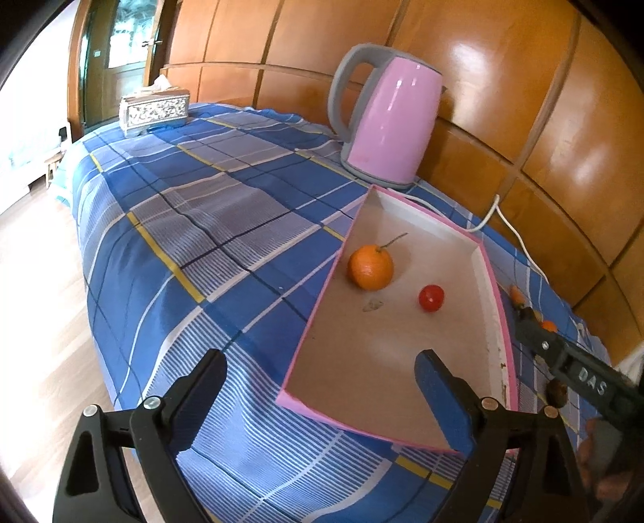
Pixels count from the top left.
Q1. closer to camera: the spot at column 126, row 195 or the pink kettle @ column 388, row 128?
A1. The spot at column 126, row 195.

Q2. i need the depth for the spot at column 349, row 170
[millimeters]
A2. 391mm.

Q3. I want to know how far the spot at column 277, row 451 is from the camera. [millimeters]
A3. 123mm.

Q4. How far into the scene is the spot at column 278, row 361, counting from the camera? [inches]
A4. 6.0in.

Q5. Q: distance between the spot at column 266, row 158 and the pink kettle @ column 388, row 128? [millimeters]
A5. 199mm.

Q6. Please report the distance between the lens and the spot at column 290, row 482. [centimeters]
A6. 11.5cm.

